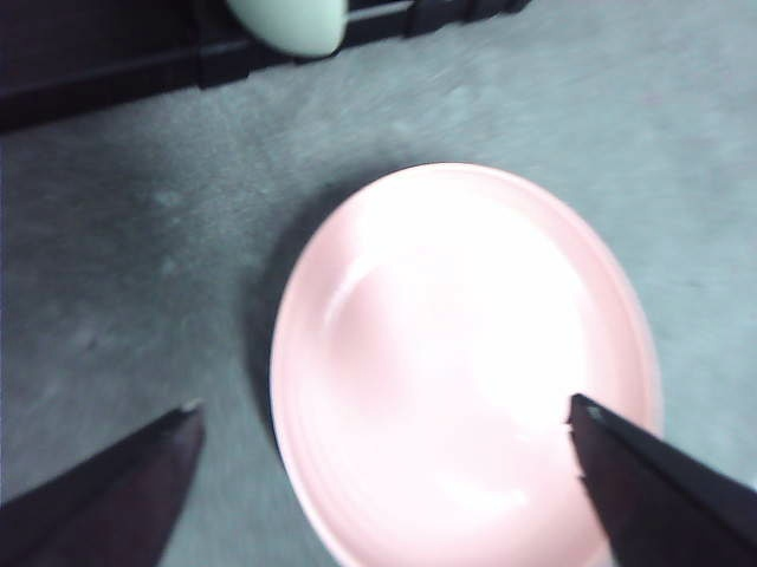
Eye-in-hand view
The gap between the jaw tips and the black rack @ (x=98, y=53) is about 0.209 m.
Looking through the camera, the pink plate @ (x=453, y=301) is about 0.270 m away.
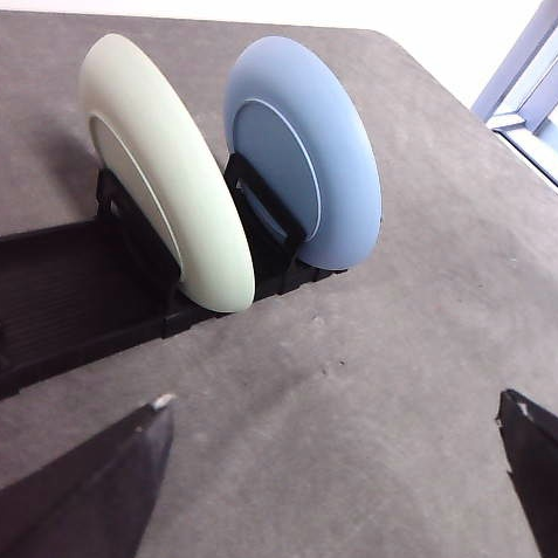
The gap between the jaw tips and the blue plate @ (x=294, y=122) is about 0.292 m.
